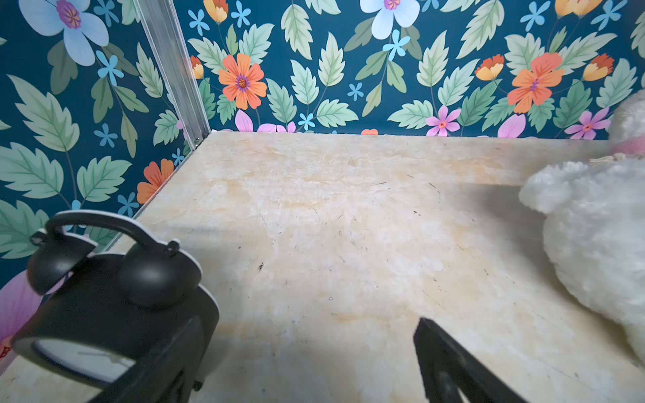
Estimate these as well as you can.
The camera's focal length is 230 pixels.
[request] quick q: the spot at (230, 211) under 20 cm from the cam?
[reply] No
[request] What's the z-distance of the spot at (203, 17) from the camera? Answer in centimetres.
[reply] Roughly 35.4 cm
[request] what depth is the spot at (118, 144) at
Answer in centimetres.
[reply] Roughly 30.8 cm
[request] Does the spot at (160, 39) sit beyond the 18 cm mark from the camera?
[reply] Yes
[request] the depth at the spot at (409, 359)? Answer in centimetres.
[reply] Roughly 16.4 cm
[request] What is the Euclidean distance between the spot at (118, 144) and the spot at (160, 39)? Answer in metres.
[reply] Roughly 0.174 m
